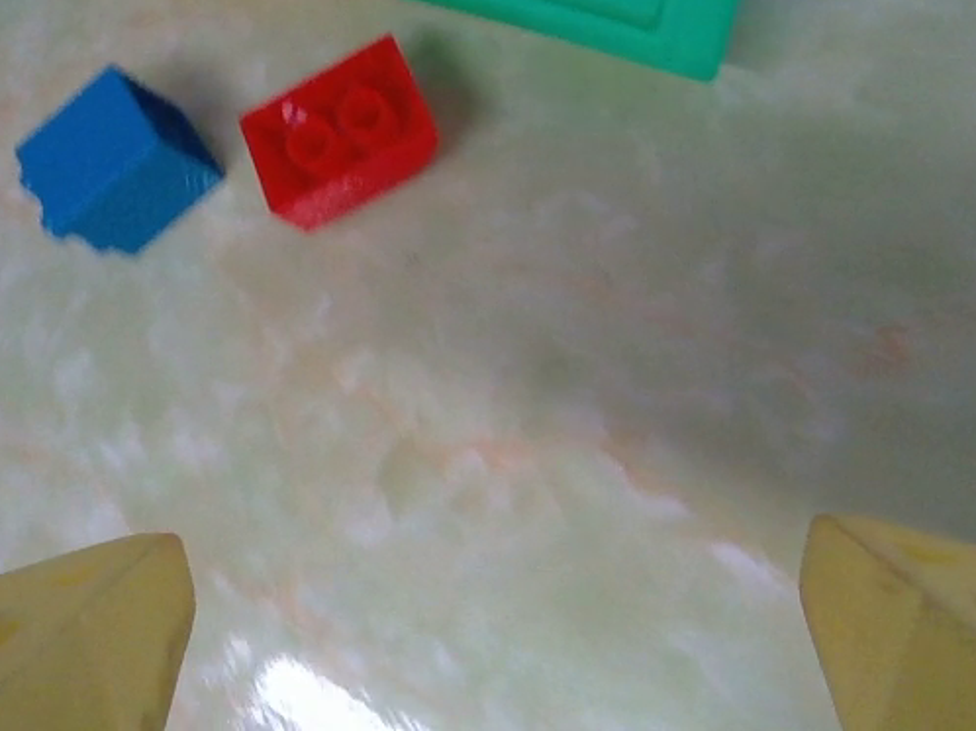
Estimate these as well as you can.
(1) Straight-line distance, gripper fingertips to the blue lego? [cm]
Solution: Approximately 16.2 centimeters.
